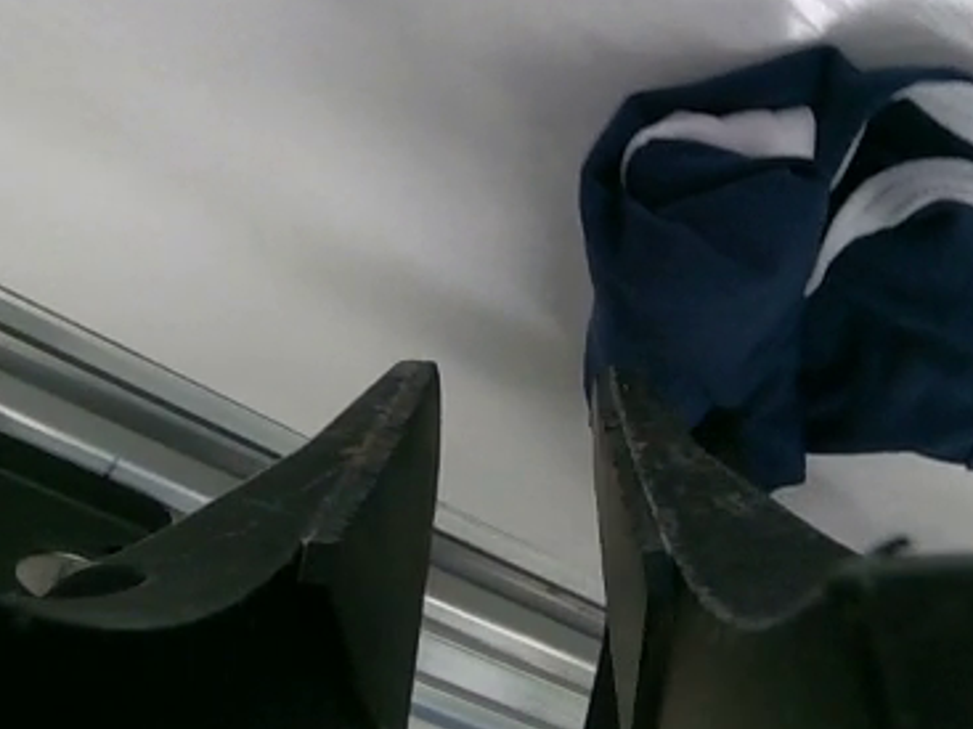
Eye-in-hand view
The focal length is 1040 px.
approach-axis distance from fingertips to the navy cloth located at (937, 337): 31 millimeters
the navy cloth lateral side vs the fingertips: Right
